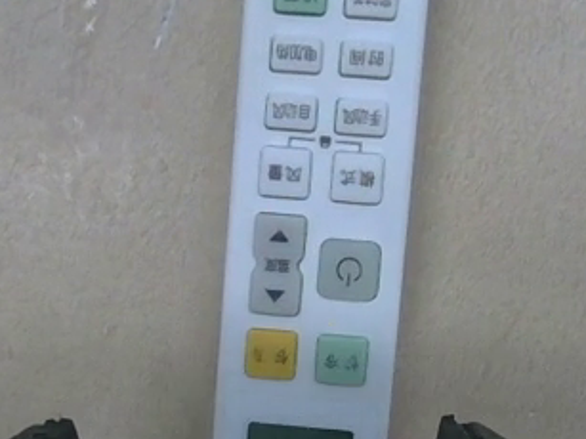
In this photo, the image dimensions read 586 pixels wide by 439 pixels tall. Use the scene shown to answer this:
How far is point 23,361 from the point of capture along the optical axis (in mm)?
185

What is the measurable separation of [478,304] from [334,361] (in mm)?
39

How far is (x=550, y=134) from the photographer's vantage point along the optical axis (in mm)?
181

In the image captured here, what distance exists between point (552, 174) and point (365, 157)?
0.153 feet

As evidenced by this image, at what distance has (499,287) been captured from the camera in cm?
18.2

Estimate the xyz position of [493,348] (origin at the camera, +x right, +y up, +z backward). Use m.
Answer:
(0.044, -0.029, -0.182)

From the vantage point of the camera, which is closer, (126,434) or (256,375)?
(256,375)

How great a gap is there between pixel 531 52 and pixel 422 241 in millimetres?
46

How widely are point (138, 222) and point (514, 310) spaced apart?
85 millimetres

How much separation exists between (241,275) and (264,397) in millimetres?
25

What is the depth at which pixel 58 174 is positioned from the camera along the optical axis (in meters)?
0.184

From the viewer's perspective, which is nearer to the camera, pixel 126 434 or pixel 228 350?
pixel 228 350

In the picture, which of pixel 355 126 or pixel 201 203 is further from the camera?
pixel 201 203

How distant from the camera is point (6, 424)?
0.185 m

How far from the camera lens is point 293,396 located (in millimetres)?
163

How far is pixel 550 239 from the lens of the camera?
0.595 feet

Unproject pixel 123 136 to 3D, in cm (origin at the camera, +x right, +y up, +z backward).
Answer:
(-3.8, 1.8, -18.4)

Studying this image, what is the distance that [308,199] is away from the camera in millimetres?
163

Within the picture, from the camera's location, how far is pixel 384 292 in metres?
0.163

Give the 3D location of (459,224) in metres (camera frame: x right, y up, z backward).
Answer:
(0.036, -0.001, -0.182)
